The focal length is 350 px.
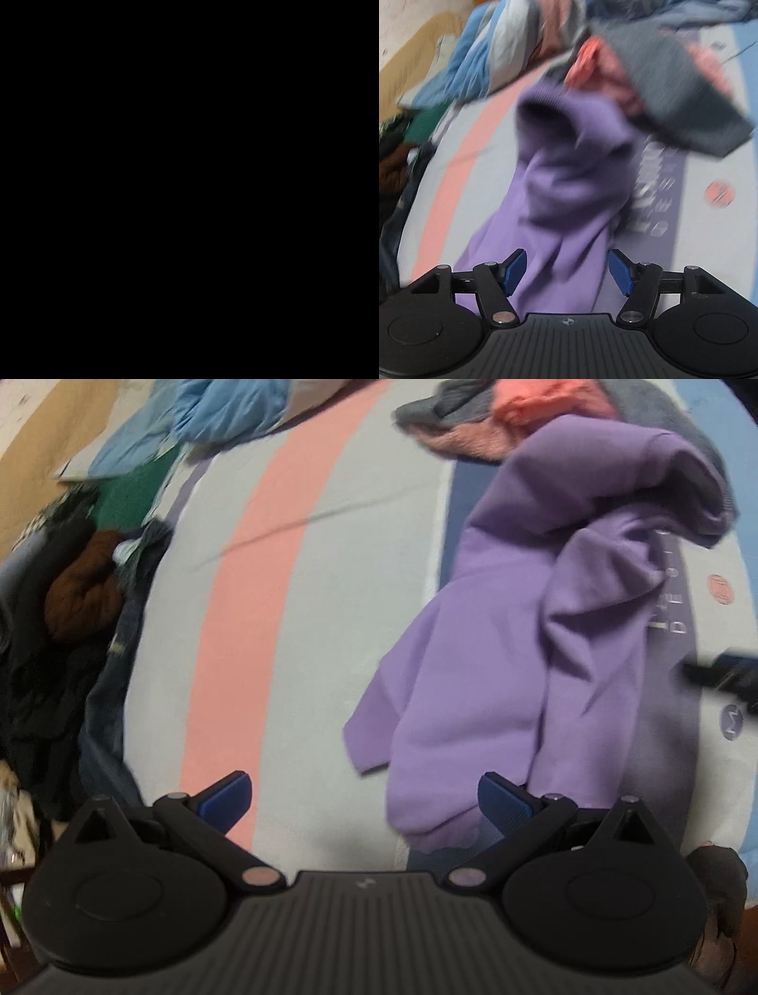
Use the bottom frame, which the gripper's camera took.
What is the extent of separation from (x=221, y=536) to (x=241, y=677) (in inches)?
10.46

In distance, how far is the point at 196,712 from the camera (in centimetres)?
47.0

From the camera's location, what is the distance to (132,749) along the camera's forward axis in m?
0.533

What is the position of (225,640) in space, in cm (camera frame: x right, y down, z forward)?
(-20.0, -7.1, 46.6)

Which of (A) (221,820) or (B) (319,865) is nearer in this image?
(A) (221,820)

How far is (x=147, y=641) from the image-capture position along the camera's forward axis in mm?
555

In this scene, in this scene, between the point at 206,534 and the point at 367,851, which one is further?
the point at 206,534

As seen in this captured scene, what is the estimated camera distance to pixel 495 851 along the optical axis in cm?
6.8

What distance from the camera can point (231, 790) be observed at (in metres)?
0.113

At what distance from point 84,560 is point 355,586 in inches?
21.95

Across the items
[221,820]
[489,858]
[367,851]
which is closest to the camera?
[489,858]

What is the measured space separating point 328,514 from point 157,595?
0.377 meters

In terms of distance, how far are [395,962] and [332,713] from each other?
349mm

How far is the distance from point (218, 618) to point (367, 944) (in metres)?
0.510

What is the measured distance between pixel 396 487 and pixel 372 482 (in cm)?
4.2

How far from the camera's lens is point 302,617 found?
0.421 metres

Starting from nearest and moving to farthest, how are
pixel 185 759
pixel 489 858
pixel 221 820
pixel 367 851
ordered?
pixel 489 858 → pixel 221 820 → pixel 367 851 → pixel 185 759

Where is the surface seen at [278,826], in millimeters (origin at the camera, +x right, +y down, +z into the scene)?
(-105, 166, 390)

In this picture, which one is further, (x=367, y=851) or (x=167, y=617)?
(x=167, y=617)

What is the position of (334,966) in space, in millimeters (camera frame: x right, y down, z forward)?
(-4, 40, 39)

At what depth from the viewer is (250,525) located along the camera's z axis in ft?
1.603

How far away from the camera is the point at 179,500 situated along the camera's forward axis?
60.2 cm

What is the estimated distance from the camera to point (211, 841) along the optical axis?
70 mm
